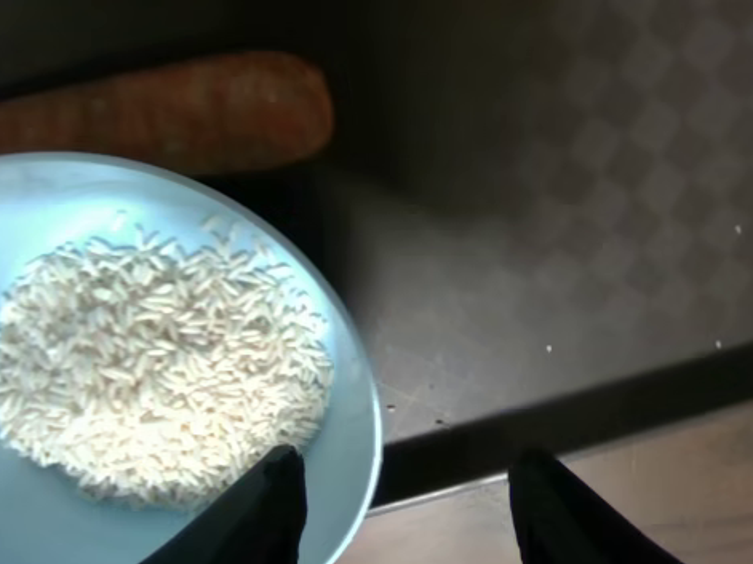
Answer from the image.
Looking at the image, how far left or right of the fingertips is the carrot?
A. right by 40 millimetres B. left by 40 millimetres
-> B
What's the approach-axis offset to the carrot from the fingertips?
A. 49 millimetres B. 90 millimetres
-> A
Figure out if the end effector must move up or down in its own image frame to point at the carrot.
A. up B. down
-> A
